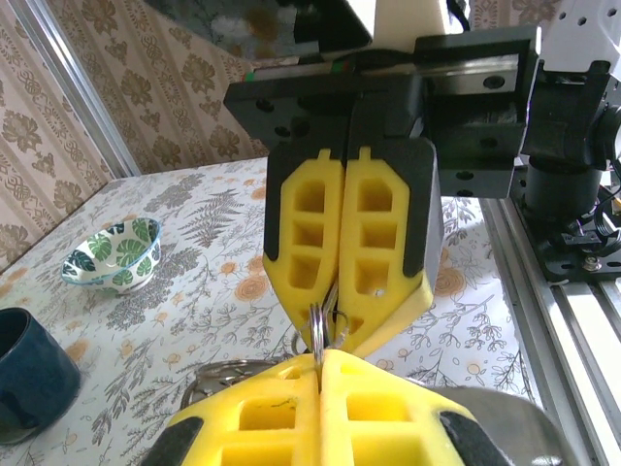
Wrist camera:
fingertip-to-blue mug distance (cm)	33.6
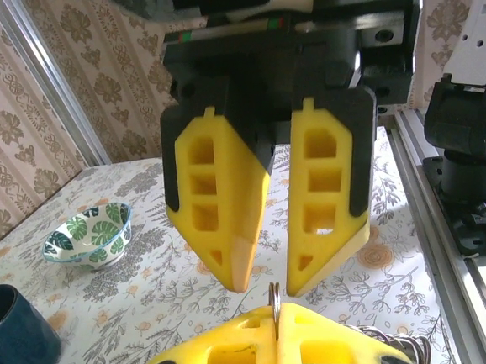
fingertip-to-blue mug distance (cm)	34.3
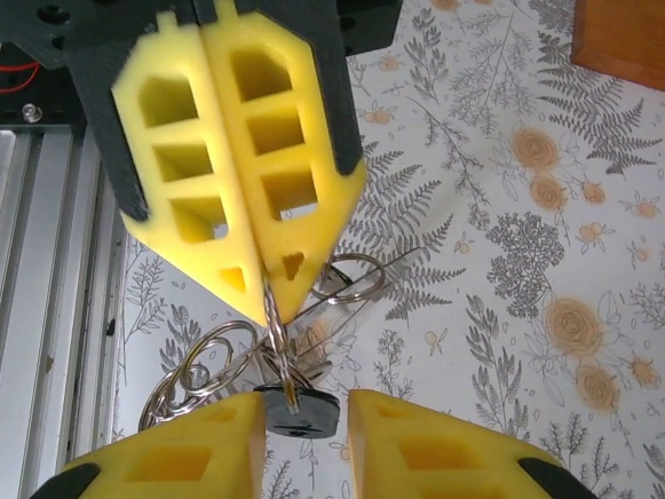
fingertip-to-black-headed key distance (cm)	1.7
